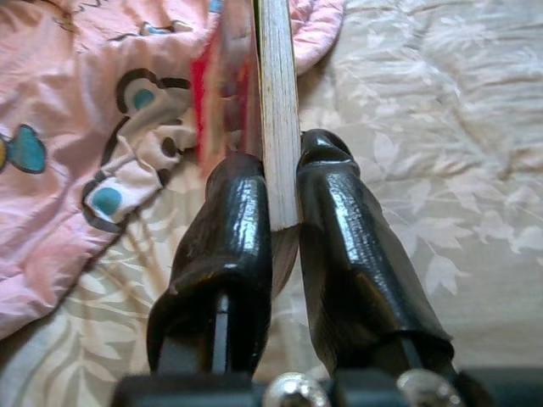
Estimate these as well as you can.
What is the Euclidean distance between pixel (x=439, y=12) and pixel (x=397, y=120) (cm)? 26.0
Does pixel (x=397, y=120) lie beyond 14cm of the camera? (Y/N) Y.
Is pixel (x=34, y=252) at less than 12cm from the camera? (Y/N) N.
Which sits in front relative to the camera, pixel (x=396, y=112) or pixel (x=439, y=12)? pixel (x=396, y=112)
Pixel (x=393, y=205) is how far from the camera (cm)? 28.0
